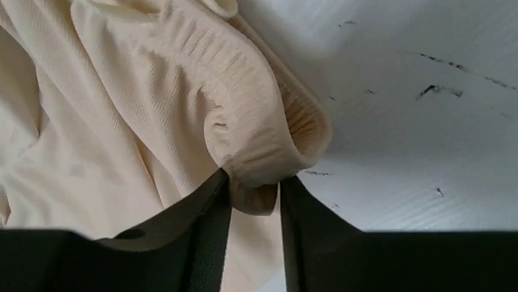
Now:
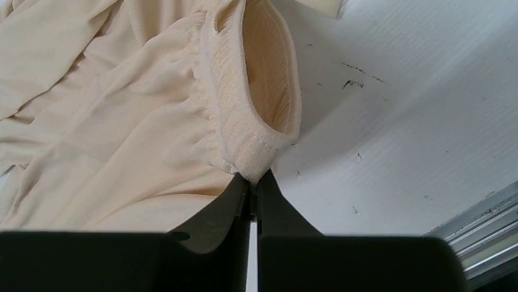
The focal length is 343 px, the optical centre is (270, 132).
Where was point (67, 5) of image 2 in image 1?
out of view
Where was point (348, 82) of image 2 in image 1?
[430, 88]
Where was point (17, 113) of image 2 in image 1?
out of view
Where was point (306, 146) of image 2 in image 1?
[349, 178]
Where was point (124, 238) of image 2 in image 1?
on the gripper
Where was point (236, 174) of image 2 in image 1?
on the gripper
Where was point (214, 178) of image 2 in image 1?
hidden
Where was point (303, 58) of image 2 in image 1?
[338, 48]
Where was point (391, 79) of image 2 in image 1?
out of view
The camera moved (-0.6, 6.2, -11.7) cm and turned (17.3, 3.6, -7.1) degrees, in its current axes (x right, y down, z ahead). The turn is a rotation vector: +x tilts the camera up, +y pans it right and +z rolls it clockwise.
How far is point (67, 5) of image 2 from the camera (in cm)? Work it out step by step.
Same point in image 1: out of view, so can't triangulate
Estimated depth ~ 26.6 cm
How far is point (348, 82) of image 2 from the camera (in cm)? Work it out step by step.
Same point in image 1: (430, 88)
Lens distortion: small
Corrected for the turn = (430, 88) rotated by (-17.3, -3.6, 7.1) degrees = (404, 211)
Shift in y = 211 - 82 = 129 px
Pixels from centre = 211 - 132 = 79 px
Depth = (focal length * move down - pixels from centre * move ahead) / shift = (343 * 6.2 - 79 * (-11.7)) / 129 = (2126.6 - (-924.3)) / 129 = 3050.9 / 129 = 23.7 cm
